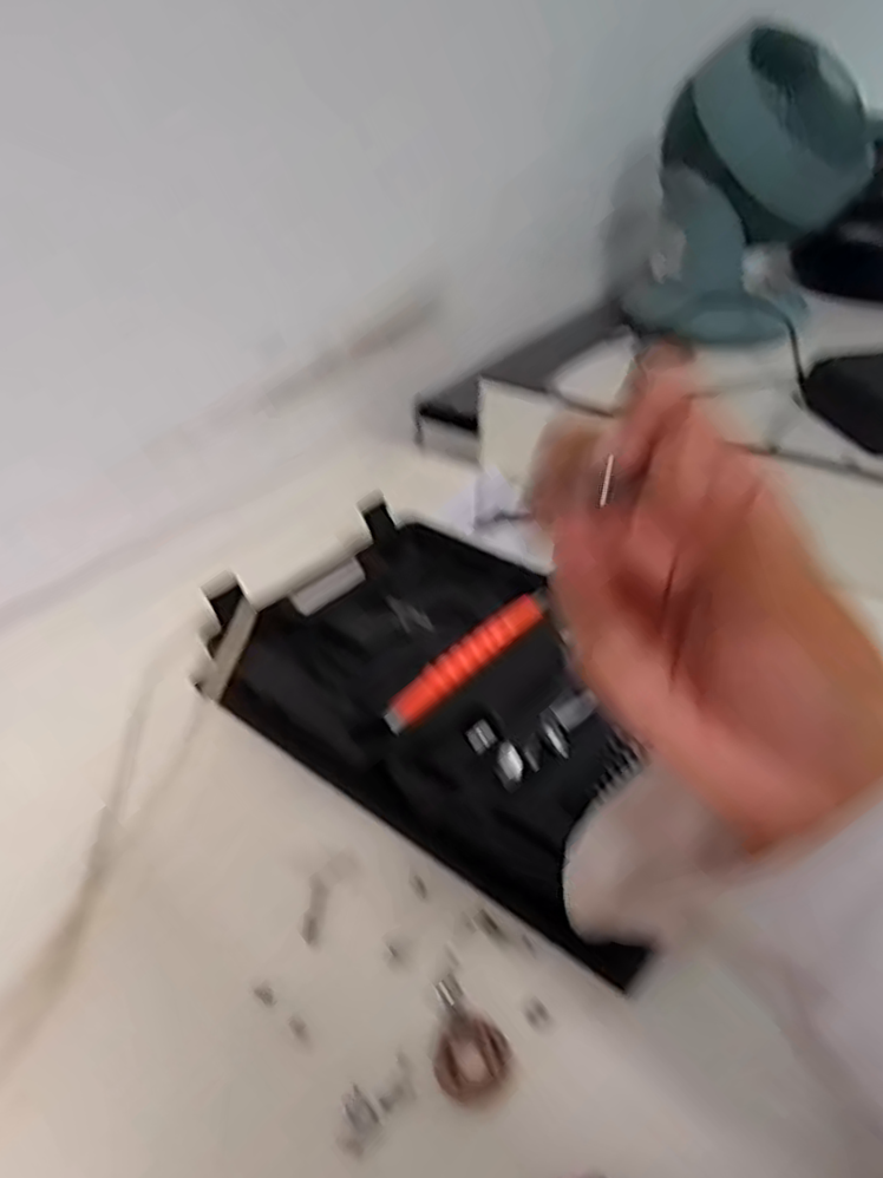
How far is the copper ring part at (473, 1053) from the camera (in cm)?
35.8
